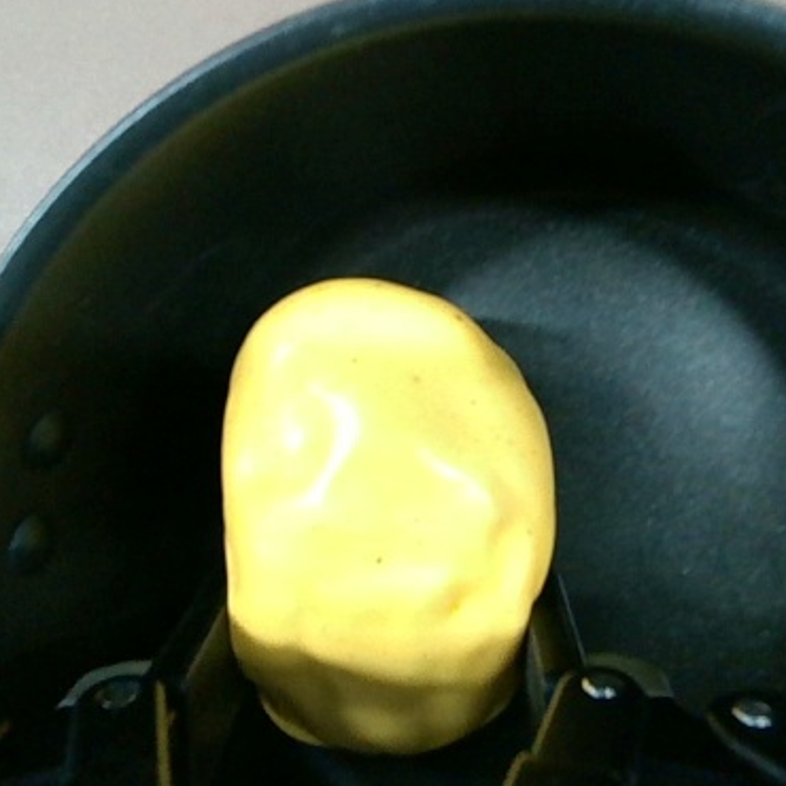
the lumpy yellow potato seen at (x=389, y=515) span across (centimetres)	5.6
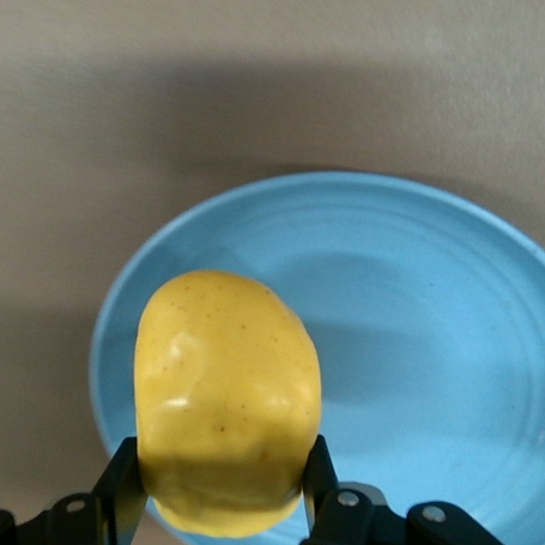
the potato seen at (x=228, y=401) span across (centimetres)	5.7
